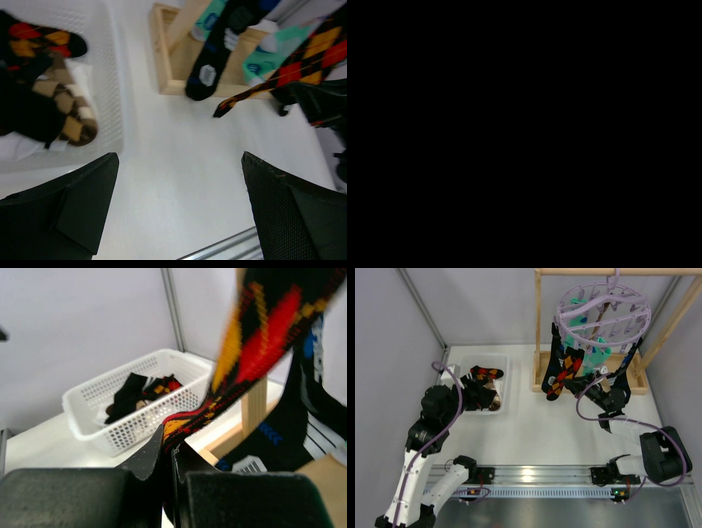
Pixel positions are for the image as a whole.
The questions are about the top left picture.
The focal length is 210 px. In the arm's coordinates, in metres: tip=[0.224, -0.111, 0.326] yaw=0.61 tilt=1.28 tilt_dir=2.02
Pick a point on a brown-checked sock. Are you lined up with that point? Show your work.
Brown-checked sock: pixel (70, 109)
Where the gripper would land, going straight down: (106, 191)
Error right in the picture ≈ -0.088 m
Error up in the picture ≈ 0.142 m
Picture right, in the arm's axes = (cos(yaw), sin(yaw)) = (cos(0.61), sin(0.61)) = (0.820, 0.573)
Picture up, in the arm's axes = (-sin(yaw), cos(yaw)) = (-0.573, 0.820)
Move = error right × picture right + error up × picture up = -0.088 × (0.820, 0.573) + 0.142 × (-0.573, 0.820) = (-0.154, 0.066) m
New position = tip + move = (0.224, -0.111) + (-0.154, 0.066) = (0.070, -0.045) m
Length of the move = √((-0.154)² + 0.066²) = 0.168 m
Lined up (within 0.02 m)? 0.168 ≥ 0.02, so no
